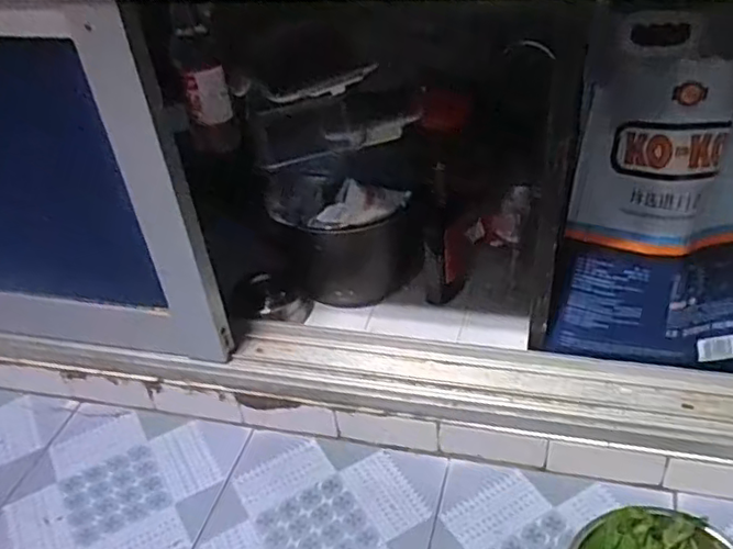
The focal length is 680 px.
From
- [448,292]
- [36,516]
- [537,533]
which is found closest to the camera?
[537,533]

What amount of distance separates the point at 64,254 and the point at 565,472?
1.07 metres

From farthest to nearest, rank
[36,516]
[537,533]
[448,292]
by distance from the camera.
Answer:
1. [448,292]
2. [36,516]
3. [537,533]

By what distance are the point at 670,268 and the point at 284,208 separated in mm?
530

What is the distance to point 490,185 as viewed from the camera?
1026 mm

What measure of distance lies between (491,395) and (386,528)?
22.1cm

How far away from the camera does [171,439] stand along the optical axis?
3.278ft

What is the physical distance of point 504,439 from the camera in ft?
2.96

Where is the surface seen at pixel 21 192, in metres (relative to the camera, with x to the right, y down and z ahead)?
(-0.578, -0.133, 1.187)

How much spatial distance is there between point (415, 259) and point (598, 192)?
30.8cm

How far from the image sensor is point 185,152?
0.91 meters

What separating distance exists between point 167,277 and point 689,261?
26.08 inches

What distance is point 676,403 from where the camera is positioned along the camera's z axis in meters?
0.82

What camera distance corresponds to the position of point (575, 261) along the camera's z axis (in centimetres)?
88.0

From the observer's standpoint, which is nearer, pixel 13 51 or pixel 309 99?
pixel 309 99

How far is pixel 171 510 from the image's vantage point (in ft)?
2.97

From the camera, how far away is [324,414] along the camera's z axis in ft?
3.14

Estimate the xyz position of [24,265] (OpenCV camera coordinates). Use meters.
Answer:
(-0.633, -0.013, 1.300)

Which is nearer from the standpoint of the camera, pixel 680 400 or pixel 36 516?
pixel 680 400

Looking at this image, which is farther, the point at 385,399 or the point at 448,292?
the point at 448,292

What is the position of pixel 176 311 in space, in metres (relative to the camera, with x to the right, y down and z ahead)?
(-0.255, 0.052, 0.925)

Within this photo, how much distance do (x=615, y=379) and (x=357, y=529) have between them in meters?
0.39

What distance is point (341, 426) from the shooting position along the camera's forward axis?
0.95 m
